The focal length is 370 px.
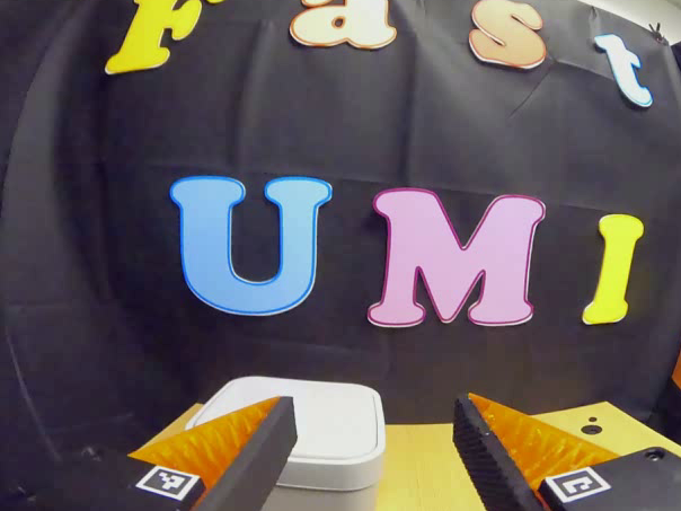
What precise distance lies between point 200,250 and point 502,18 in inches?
35.78

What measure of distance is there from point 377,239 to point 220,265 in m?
0.330

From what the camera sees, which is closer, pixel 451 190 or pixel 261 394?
pixel 261 394

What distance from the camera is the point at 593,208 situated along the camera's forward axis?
2.138 feet

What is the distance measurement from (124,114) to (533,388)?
4.071ft

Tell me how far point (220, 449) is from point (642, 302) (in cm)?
100.1

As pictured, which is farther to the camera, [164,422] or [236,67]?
[164,422]

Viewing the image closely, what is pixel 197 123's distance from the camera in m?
0.675

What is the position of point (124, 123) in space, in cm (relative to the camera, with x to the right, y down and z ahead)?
(-51.7, -33.7, 68.4)

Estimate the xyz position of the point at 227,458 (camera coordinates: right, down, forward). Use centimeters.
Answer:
(-3.6, 7.1, 9.1)

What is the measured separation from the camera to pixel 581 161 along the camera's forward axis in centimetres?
63.5

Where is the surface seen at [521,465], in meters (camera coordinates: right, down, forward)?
(0.049, 0.070, 0.077)

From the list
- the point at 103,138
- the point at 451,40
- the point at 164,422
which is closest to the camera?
the point at 451,40

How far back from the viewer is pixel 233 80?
65.4 cm

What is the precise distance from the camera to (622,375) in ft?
2.373

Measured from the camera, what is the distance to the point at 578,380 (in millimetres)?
735

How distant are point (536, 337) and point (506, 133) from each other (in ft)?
1.704

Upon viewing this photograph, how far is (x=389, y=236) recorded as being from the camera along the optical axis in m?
0.693

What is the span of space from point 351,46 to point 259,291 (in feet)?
1.994

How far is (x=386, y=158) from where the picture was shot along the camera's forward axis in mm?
670

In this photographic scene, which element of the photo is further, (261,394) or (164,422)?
(164,422)

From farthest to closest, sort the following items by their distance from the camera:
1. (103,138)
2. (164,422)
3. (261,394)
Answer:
(164,422) → (103,138) → (261,394)

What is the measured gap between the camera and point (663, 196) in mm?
626
